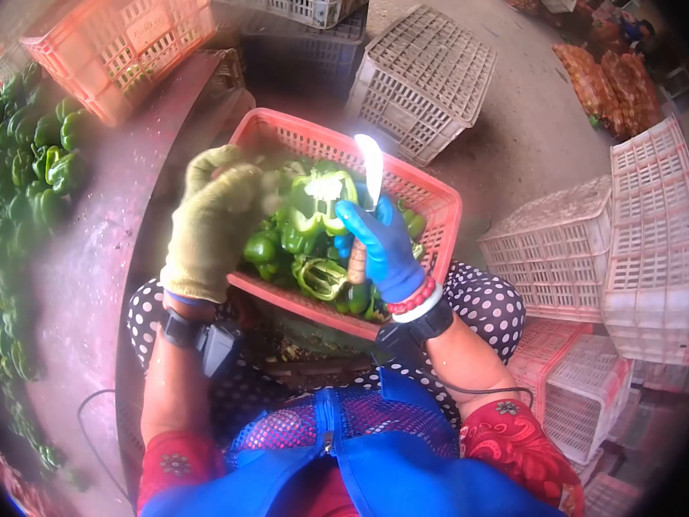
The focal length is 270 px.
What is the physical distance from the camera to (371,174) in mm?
300

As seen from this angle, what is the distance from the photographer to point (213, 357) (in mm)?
236

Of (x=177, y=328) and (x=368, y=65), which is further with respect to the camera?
(x=368, y=65)

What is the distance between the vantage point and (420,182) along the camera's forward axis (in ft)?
1.786

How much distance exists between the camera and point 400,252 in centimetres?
28.0

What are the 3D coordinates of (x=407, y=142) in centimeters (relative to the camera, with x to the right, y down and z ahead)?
(20.3, -36.4, 76.5)

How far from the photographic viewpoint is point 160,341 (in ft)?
0.739

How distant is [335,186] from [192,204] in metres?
0.153

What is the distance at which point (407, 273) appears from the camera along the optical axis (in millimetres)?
287

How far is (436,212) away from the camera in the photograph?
24.78 inches

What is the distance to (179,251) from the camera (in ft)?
0.740

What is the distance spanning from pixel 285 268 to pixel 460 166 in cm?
72.7

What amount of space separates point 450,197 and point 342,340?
48.7cm

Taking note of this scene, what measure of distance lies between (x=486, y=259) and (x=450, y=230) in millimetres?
382

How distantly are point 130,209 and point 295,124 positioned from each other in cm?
37.0

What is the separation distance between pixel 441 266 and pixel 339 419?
1.256 ft

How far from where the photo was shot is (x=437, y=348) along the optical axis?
0.302 metres

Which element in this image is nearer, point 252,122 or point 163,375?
point 163,375

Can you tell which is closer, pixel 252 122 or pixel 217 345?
pixel 217 345

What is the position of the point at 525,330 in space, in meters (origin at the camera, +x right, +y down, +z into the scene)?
(0.724, 0.298, 0.850)

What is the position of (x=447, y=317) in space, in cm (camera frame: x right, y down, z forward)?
(12.1, 7.0, 29.1)
